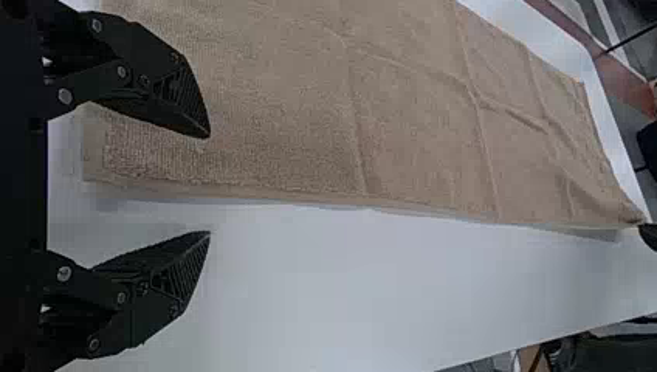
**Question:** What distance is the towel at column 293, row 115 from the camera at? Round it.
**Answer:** approximately 0.26 metres

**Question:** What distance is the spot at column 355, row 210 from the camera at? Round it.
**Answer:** approximately 0.28 metres

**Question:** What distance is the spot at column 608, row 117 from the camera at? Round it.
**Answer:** approximately 0.75 metres

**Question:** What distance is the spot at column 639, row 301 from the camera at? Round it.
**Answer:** approximately 0.54 metres

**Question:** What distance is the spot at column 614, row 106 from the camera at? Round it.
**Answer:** approximately 3.83 metres

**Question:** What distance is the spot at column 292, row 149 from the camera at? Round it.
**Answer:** approximately 0.25 metres

